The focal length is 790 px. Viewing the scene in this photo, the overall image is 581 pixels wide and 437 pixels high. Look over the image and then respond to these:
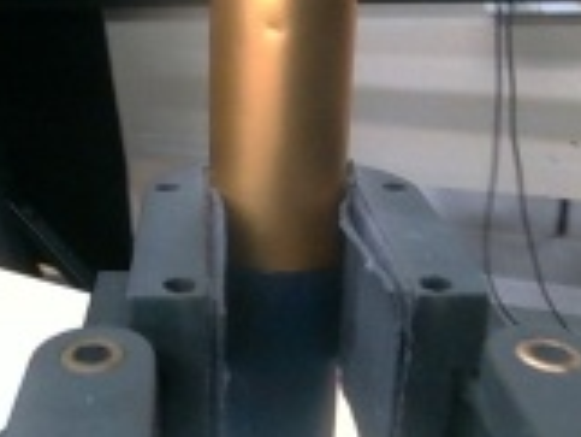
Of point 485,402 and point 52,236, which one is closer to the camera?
point 485,402

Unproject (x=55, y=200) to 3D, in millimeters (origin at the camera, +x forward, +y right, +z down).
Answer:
(1502, -463, -36)

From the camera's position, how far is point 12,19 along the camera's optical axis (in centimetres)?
131.2

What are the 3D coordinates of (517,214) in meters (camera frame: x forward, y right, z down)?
(1.607, 0.442, -0.010)

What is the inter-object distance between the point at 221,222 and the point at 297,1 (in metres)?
0.027

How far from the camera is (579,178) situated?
1411 mm

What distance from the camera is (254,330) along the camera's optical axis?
0.098 metres

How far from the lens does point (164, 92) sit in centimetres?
164.9

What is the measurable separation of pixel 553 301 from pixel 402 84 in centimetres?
54.1

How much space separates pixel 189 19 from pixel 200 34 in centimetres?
3.6

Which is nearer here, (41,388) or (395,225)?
(41,388)

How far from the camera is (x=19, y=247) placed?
1590 millimetres

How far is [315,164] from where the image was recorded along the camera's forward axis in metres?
0.094

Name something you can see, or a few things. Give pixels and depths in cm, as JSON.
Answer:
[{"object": "brush", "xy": [279, 37], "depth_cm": 9.0}]

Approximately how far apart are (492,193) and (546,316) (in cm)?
28.7

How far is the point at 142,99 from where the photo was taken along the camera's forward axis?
168.2 cm

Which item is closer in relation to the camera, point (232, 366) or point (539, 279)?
point (232, 366)

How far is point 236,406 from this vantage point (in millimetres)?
102
